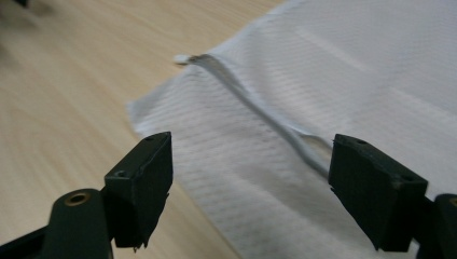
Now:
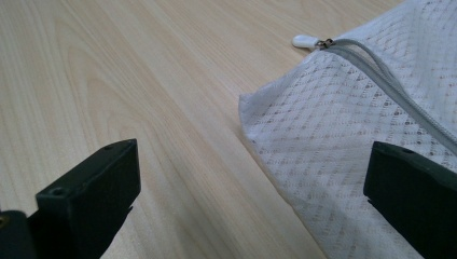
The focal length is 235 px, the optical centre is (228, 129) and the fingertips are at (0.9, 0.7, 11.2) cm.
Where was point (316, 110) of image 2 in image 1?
[184, 108]
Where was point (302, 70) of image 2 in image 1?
[174, 80]
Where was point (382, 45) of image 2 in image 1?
[232, 57]
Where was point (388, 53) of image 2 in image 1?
[236, 62]
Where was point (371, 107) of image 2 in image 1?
[221, 102]
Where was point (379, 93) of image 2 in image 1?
[227, 92]
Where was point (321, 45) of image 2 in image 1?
[191, 60]
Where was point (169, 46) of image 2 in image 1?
[80, 77]
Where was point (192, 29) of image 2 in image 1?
[98, 61]
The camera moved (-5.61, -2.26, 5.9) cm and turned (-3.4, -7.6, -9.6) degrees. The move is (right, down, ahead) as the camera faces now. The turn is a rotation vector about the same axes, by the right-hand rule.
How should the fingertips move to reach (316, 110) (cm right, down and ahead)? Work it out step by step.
Match in image 1: (184, 108)
Lens distortion: small
With the camera's turn undone = (184, 108) rotated by (3.4, 7.6, 9.6) degrees = (221, 90)
Parallax in x = 221 - 316 = -95 px
Pixels from centre = 221 - 228 = -7 px
Depth = (focal length * move right - pixels from centre * move ahead) / parallax = (235 * (-5.61) - (-7) * 5.9) / (-95) = (-1318.35 - (-41.3)) / (-95) = -1277.05 / (-95) = 13.4 cm
Right of the camera = (x - centre x) * depth / focal length = (316 - 228) * 13.4 / 235 = 5.0 cm
Down from the camera = (y - centre y) * depth / focal length = (110 - 129) * 13.4 / 235 = -1.1 cm
Offset = (right, down, depth) - fingertips = (5.0, -1.1, 13.4) - (0.9, 0.7, 11.2) = (4.1, -1.8, 2.2) cm
Would closing now pinch that exact spot? no
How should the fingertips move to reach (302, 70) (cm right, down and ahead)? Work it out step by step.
Match in image 1: (174, 80)
Lens distortion: small
With the camera's turn undone = (174, 80) rotated by (3.4, 7.6, 9.6) degrees = (215, 61)
Parallax in x = 215 - 302 = -87 px
Pixels from centre = 215 - 228 = -13 px
Depth = (focal length * move right - pixels from centre * move ahead) / parallax = (235 * (-5.61) - (-13) * 5.9) / (-87) = (-1318.35 - (-76.7)) / (-87) = -1241.65 / (-87) = 14.3 cm
Right of the camera = (x - centre x) * depth / focal length = (302 - 228) * 14.3 / 235 = 4.5 cm
Down from the camera = (y - centre y) * depth / focal length = (70 - 129) * 14.3 / 235 = -3.6 cm
Offset = (right, down, depth) - fingertips = (4.5, -3.6, 14.3) - (0.9, 0.7, 11.2) = (3.6, -4.3, 3.1) cm
Would closing now pinch that exact spot? no
